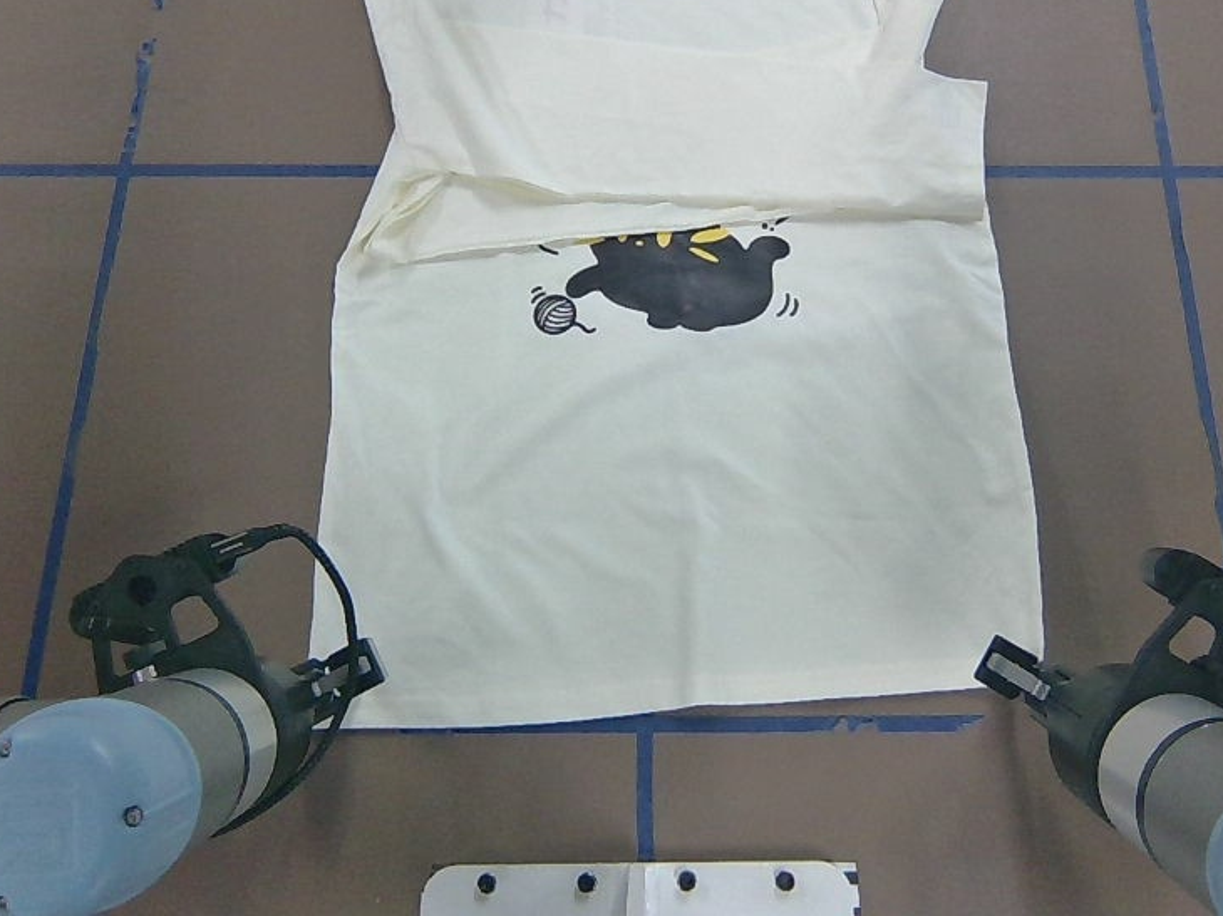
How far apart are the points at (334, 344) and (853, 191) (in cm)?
39.7
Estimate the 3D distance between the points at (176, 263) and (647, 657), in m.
0.448
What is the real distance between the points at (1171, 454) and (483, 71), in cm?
58.8
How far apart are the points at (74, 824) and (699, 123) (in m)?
0.632
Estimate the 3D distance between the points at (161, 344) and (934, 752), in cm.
60.7
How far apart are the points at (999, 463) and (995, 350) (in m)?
0.083
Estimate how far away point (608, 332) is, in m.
0.853
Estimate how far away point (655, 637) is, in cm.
77.5
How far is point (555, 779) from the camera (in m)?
0.746
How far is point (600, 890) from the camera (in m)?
0.709
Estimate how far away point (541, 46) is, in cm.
93.2
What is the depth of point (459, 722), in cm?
75.5
